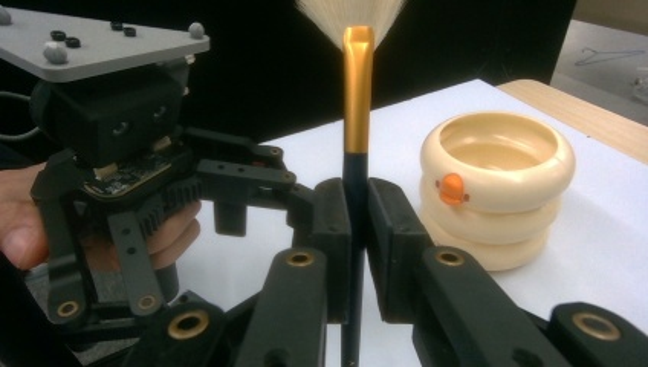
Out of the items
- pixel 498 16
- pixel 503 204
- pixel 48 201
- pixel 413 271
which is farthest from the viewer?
pixel 498 16

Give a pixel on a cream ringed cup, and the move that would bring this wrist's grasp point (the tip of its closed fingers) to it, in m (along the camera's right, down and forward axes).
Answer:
(495,184), offset (0.101, -0.006, 0.098)

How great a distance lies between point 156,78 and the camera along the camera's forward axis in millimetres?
152

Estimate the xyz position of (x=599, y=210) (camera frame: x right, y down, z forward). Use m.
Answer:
(0.249, 0.024, 0.297)

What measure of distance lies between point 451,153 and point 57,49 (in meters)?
0.258

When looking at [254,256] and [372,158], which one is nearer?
[254,256]

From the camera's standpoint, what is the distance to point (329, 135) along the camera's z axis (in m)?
0.465

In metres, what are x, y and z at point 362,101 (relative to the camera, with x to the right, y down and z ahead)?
(0.010, -0.021, 0.084)

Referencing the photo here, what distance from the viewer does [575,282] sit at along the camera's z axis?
25.0cm

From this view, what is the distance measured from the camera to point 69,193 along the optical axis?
0.139 meters

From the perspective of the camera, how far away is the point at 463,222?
23.7 cm

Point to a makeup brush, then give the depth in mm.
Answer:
[356,98], 83 mm

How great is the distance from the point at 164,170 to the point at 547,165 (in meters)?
0.223

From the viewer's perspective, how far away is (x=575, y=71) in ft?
6.169

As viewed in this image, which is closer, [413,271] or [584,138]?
[413,271]

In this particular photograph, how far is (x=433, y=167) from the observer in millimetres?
239

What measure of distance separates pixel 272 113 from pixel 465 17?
0.641 metres

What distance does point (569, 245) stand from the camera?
0.901 feet

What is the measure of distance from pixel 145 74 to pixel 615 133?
0.508 meters
